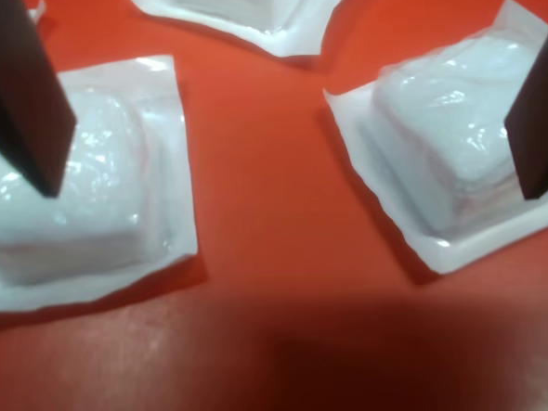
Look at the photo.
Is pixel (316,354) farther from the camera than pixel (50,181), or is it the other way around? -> Pixel (316,354)
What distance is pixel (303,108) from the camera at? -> 7.9 inches
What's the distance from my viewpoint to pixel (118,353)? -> 6.3 inches
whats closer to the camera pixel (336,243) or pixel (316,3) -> Pixel (336,243)
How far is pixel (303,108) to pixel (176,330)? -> 3.5 inches
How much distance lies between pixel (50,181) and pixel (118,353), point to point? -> 2.9 inches
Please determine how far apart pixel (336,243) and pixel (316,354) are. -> 1.4 inches
